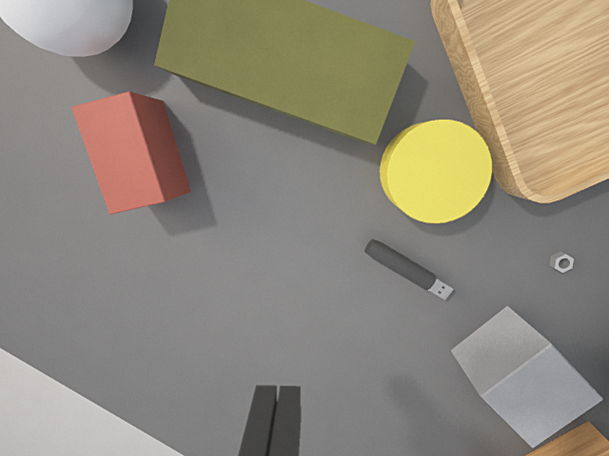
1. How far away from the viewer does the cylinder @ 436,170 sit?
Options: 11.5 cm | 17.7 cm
17.7 cm
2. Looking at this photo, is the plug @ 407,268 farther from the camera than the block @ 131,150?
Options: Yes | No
Yes
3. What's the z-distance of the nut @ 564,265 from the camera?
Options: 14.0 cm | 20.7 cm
20.7 cm
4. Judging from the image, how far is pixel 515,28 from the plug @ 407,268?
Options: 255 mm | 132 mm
132 mm
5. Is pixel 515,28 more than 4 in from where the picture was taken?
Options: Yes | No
Yes
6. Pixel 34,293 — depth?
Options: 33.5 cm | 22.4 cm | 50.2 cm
22.4 cm
